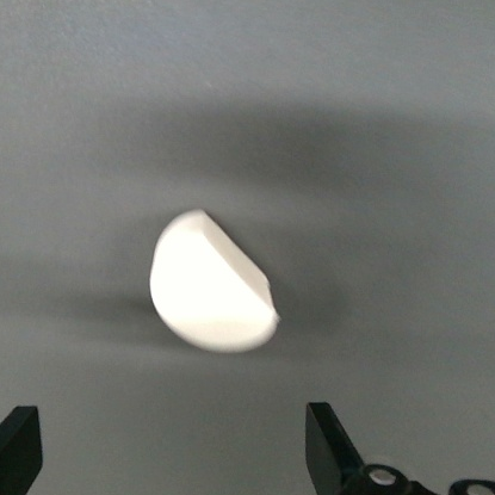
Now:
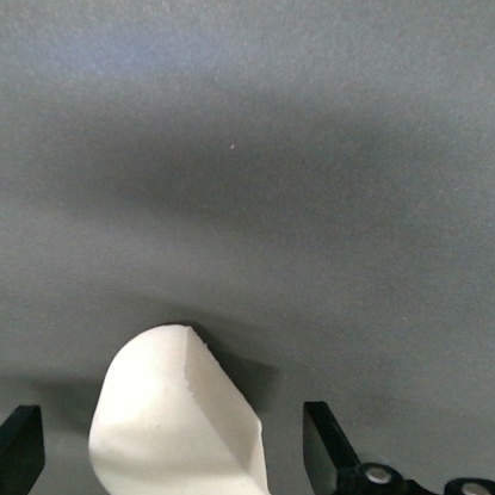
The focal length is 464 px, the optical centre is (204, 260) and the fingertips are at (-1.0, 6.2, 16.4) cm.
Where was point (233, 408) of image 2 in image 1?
[245, 264]
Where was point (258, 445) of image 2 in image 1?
[265, 290]
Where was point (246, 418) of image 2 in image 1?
[256, 272]
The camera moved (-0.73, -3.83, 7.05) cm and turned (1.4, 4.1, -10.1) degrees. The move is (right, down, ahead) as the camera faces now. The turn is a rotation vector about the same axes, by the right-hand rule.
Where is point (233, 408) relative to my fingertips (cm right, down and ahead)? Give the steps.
Same point in image 1: (245, 264)
Lens distortion: small
Corrected for the turn = (245, 264) rotated by (-1.4, -4.1, 10.1) degrees = (210, 279)
Disparity in y = 279 - 408 = -129 px
Pixels from centre = 279 - 260 = 19 px
Depth = (focal length * move down - pixels from centre * move ahead) / disparity = (464 * (-3.83) - 19 * 7.05) / (-129) = (-1777.12 - 133.95) / (-129) = -1911.07 / (-129) = 14.8 cm
Right of the camera = (x - centre x) * depth / focal length = (233 - 204) * 14.8 / 464 = 0.9 cm
Down from the camera = (y - centre y) * depth / focal length = (408 - 260) * 14.8 / 464 = 4.7 cm
Offset = (right, down, depth) - fingertips = (0.9, 4.7, 14.8) - (-1.0, 6.2, 16.4) = (1.9, -1.5, -1.6) cm
Between the fingers? maybe
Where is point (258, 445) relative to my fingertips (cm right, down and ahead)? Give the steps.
Same point in image 1: (265, 290)
Lens distortion: small
Corrected for the turn = (265, 290) rotated by (-1.4, -4.1, 10.1) degrees = (225, 308)
Disparity in y = 308 - 445 = -137 px
Pixels from centre = 308 - 260 = 48 px
Depth = (focal length * move down - pixels from centre * move ahead) / disparity = (464 * (-3.83) - 48 * 7.05) / (-137) = (-1777.12 - 338.4) / (-137) = -2115.52 / (-137) = 15.4 cm
Right of the camera = (x - centre x) * depth / focal length = (258 - 204) * 15.4 / 464 = 1.8 cm
Down from the camera = (y - centre y) * depth / focal length = (445 - 260) * 15.4 / 464 = 6.1 cm
Offset = (right, down, depth) - fingertips = (1.8, 6.1, 15.4) - (-1.0, 6.2, 16.4) = (2.8, -0.1, -1.0) cm
Between the fingers? maybe
